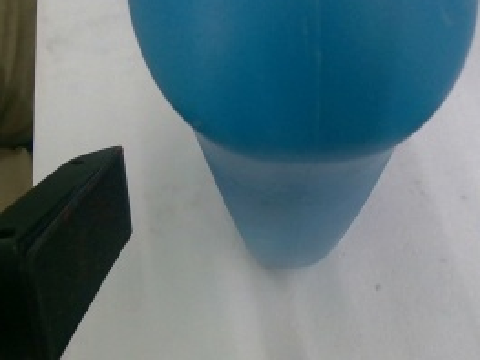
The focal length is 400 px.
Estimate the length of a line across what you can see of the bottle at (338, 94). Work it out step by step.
Physical span ≈ 3.7 cm
Edge pixels: (165, 94), (446, 94)
Span in pixels = 446 − 165 = 281 px
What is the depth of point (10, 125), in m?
0.41
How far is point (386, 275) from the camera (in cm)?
19.2
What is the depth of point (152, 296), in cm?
19.1
